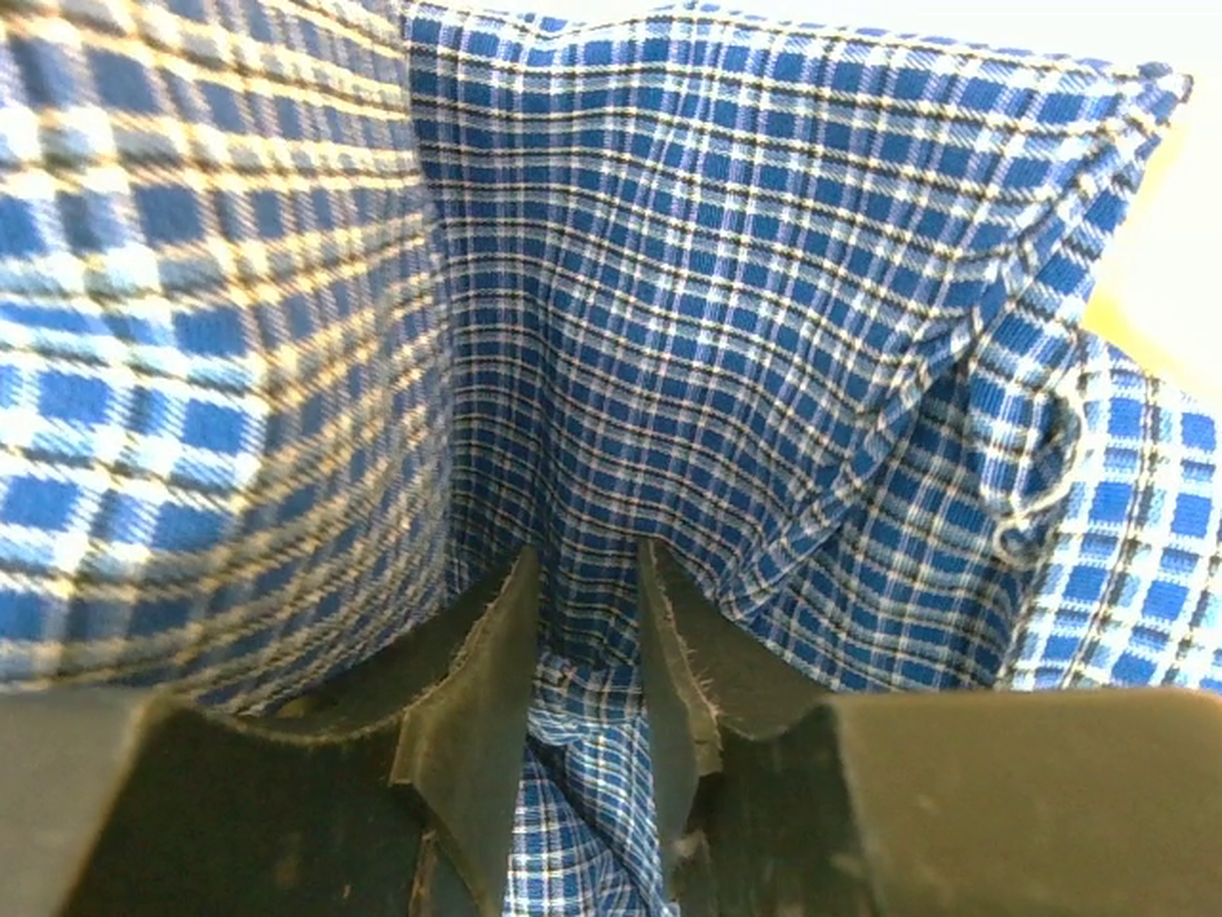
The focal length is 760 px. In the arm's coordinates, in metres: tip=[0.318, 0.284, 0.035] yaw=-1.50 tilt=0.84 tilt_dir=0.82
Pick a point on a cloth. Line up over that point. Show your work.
Cloth: at (711, 281)
Spot straight below the gripper: (588, 561)
Offset right in the picture ≈ 0.026 m
Offset up in the picture ≈ 0.054 m
Picture right, in the arm's axes = (cos(yaw), sin(yaw)) = (cos(-1.50), sin(-1.50)) = (0.071, -0.997)
Picture up, in the arm's axes = (-sin(yaw), cos(yaw)) = (0.997, 0.071)
Move = offset right · picture right + offset up · picture up = 0.026 · (0.071, -0.997) + 0.054 · (0.997, 0.071) = (0.056, -0.022) m
New position = tip + move = (0.318, 0.284) + (0.056, -0.022) = (0.374, 0.262) m
Length of the move = √(0.056² + (-0.022)²) = 0.060 m
Lined up already (within 0.02 m)? 0.060 ≥ 0.02, so no
